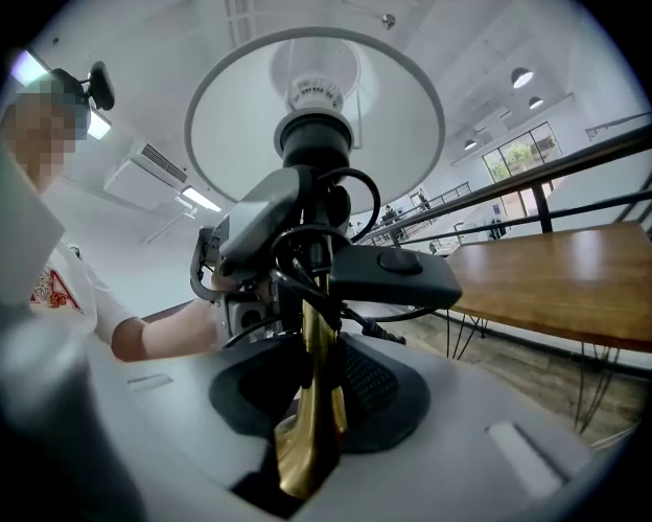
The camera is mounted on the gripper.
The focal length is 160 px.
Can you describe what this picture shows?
A wide-angle view of a bright indoor space shows a grey and black device with cables and a gold-coloured part in the middle, a person in a white shirt on the left, and a wooden tabletop and dark railing on the right.
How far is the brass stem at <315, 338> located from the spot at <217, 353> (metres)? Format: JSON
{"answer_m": 0.058}
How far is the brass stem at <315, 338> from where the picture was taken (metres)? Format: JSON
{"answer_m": 0.098}
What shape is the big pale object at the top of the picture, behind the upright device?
It is round, like a disc or a wide ring.
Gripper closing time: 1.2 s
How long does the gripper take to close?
The gripper takes 1.2 s to close.
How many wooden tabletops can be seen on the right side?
There is one wooden tabletop on the right.
